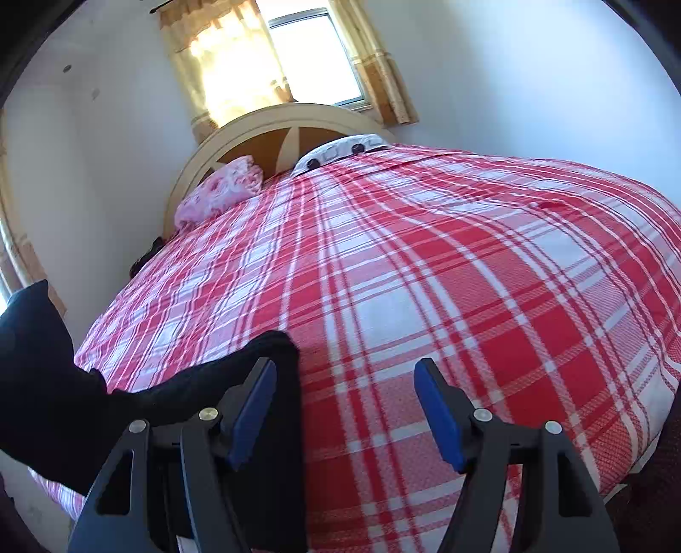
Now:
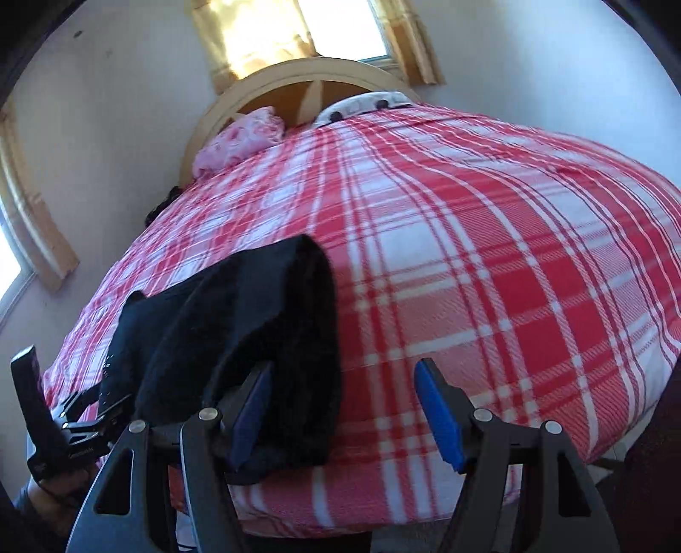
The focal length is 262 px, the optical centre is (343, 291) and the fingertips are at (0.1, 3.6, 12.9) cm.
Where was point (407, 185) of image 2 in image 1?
[385, 241]
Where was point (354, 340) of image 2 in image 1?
[335, 426]
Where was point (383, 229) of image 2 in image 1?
[361, 298]
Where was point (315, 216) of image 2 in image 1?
[292, 282]
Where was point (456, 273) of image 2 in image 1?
[441, 345]
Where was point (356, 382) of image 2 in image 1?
[339, 470]
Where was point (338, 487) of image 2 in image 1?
out of view
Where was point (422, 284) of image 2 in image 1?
[404, 361]
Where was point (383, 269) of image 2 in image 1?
[362, 347]
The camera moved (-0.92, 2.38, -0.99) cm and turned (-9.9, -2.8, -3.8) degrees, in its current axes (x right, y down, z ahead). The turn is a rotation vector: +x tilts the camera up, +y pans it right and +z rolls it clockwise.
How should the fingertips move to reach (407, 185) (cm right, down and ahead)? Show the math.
Match in image 1: (385, 241)
Lens distortion: too large to triangulate
Estimated depth ≈ 27.7 cm
Right of the camera ≈ 7.4 cm
Down from the camera ≈ -12.3 cm
Offset = (right, down, depth) - fingertips = (7.4, -12.3, 27.7) - (0.1, 3.6, 12.9) = (7.3, -15.9, 14.8) cm
Would closing now pinch that exact spot? no
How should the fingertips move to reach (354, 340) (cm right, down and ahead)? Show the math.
Match in image 1: (335, 426)
Lens distortion: too large to triangulate
Estimated depth ≈ 16.1 cm
Right of the camera = (x - centre x) * depth / focal length = (354 - 343) * 16.1 / 262 = 0.7 cm
Down from the camera = (y - centre y) * depth / focal length = (340 - 291) * 16.1 / 262 = 3.0 cm
Offset = (right, down, depth) - fingertips = (0.7, 3.0, 16.1) - (0.1, 3.6, 12.9) = (0.6, -0.6, 3.2) cm
Would closing now pinch that exact spot? no
